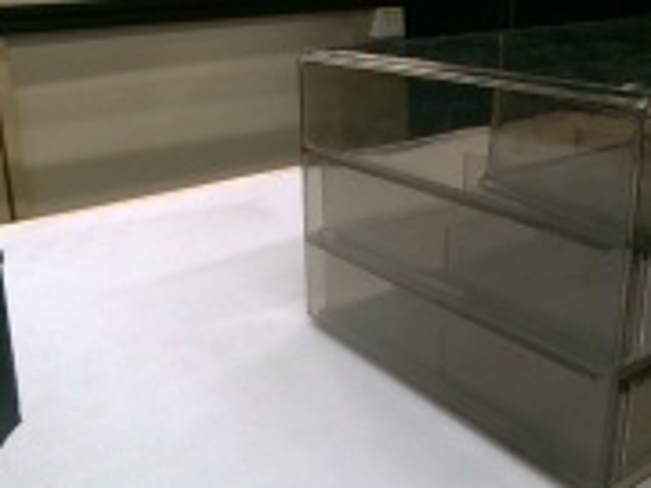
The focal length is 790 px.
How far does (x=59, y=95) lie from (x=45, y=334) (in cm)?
93.5

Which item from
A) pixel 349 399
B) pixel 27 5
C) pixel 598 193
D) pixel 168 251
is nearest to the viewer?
pixel 598 193

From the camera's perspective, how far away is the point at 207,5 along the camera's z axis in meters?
1.279

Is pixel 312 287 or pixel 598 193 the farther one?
pixel 312 287

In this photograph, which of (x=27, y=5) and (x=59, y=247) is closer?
(x=59, y=247)

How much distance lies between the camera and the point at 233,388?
0.982 ft

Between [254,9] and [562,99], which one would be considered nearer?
[562,99]

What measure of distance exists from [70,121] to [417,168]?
1039 millimetres

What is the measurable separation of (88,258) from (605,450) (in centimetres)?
28.0

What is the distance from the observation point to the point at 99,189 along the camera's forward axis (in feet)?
4.175

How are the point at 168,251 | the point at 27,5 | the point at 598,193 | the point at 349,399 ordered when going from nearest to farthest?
the point at 598,193, the point at 349,399, the point at 168,251, the point at 27,5

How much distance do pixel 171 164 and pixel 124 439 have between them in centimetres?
109.4

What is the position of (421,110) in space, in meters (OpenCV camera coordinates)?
(0.033, -0.047, 0.271)

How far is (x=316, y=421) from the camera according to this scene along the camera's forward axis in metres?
0.279

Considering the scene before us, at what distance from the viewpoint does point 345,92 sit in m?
0.297

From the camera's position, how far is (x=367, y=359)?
1.031 ft

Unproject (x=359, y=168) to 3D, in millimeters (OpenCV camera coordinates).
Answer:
(13, -29, 295)

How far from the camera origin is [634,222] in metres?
0.211

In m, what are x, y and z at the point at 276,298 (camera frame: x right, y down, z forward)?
(-0.023, 0.025, 0.369)

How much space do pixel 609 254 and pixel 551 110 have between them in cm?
4.6

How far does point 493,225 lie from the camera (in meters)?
0.253

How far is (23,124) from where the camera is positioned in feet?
3.823

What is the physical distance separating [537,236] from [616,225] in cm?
2.9
